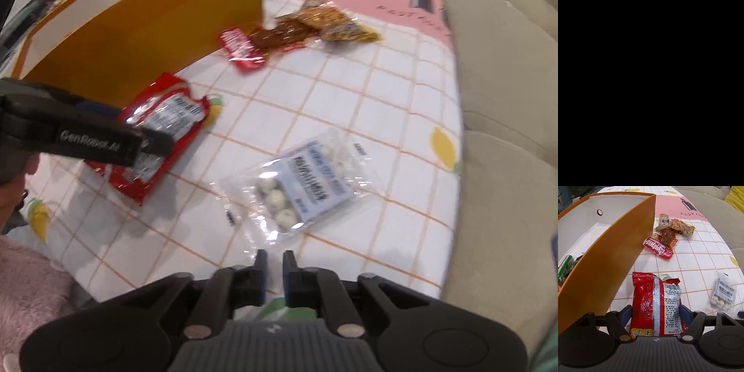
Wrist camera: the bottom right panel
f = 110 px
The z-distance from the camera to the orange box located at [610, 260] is 132 mm.
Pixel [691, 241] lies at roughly 270 mm from the camera.
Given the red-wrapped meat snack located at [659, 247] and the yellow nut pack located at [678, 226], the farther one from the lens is the yellow nut pack.
